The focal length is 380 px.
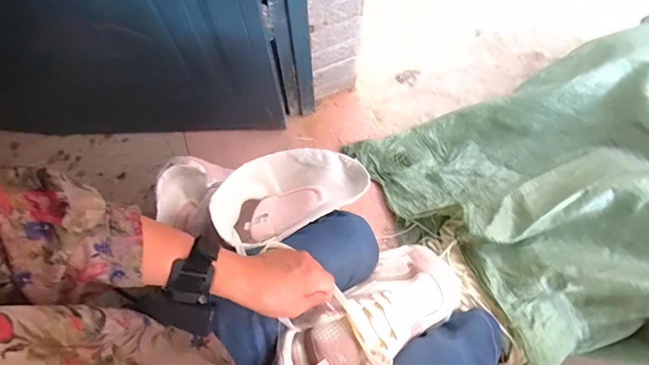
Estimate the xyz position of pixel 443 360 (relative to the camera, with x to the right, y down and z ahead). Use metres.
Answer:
(0.140, 0.209, 0.445)

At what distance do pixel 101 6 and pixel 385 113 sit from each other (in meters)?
0.728

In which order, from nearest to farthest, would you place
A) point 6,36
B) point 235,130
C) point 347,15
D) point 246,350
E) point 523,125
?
point 246,350
point 6,36
point 347,15
point 523,125
point 235,130

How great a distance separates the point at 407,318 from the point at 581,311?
0.559 m

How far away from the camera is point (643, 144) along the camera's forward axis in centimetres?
77.3

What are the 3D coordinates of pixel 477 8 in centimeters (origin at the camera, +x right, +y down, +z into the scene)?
(54.5, -61.8, 134.4)

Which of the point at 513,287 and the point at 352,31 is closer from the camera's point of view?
the point at 513,287

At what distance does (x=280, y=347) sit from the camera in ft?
1.412

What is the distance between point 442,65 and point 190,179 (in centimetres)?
88.3

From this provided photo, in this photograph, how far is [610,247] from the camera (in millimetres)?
748

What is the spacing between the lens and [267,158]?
579 millimetres

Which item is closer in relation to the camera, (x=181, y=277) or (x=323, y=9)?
(x=181, y=277)

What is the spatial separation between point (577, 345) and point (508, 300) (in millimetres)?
194

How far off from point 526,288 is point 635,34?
2.109 feet

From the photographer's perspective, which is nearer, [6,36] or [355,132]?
[6,36]

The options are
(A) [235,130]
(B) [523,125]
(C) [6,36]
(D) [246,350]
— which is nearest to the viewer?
(D) [246,350]

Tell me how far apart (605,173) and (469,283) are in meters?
0.346

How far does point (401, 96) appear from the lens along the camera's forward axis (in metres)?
1.133

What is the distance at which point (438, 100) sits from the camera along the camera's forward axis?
112.5cm

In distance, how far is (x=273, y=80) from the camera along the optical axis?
0.846 metres

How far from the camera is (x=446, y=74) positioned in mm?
1174

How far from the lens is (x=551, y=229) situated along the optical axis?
2.544ft

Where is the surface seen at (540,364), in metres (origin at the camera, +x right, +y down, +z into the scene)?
(0.400, 0.337, 0.702)
